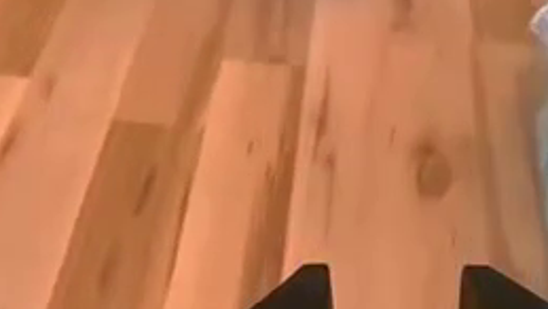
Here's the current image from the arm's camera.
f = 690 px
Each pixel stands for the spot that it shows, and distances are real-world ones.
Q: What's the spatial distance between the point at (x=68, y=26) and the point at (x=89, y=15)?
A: about 13 millimeters
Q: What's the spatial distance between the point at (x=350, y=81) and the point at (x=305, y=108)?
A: about 31 millimeters
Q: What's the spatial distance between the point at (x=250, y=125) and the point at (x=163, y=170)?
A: about 48 millimeters
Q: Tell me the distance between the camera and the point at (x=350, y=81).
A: about 356 millimeters
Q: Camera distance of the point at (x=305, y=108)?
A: about 342 millimeters
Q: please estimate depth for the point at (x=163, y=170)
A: about 314 millimeters
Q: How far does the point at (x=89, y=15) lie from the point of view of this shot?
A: about 375 millimeters
